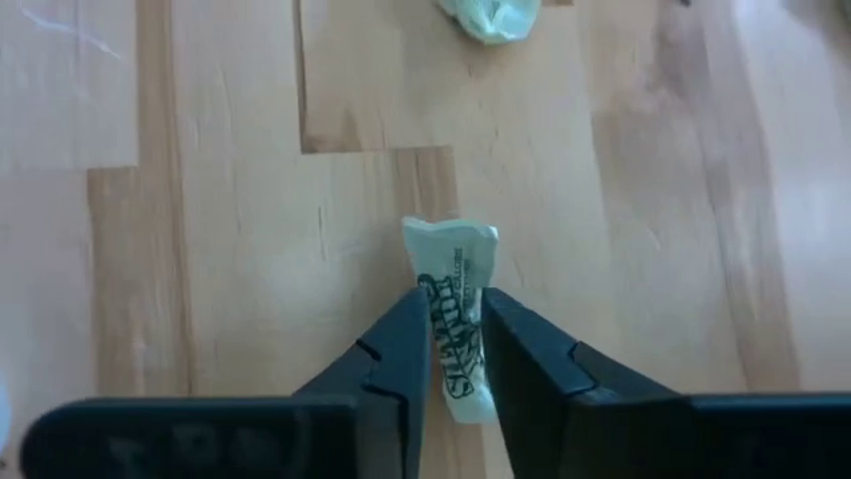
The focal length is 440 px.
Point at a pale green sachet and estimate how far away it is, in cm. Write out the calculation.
Pixel: (456, 319)
Opposite edges: (450, 221), (450, 411)
Span in pixels = 411 - 221 = 190 px
Actual span ≈ 5.0 cm
Distance = focal length · actual span / span in pixels = 440 · 5.0 / 190 = 11.6 cm
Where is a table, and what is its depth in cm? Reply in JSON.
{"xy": [213, 266], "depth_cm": 11.5}
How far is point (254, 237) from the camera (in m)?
0.117
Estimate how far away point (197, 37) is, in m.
0.122
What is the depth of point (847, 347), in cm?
13.1
